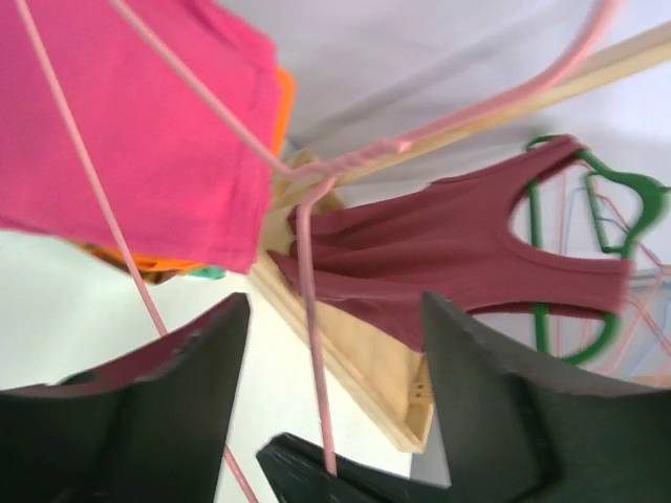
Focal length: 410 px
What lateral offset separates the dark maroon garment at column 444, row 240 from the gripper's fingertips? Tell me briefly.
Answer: From here, 14.0 centimetres right.
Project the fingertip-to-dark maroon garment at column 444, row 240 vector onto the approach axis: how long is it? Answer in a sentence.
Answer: That'd be 27.5 centimetres.
